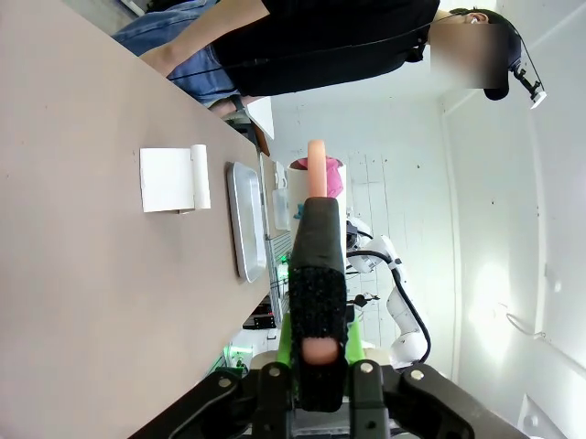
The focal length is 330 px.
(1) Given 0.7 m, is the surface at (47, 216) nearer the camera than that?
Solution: yes
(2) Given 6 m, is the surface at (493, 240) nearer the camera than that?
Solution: yes
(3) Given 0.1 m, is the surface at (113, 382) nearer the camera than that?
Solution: no
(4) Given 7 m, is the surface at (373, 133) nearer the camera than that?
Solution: yes
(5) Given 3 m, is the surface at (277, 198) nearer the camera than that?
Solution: yes
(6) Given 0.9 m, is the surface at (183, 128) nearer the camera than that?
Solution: yes
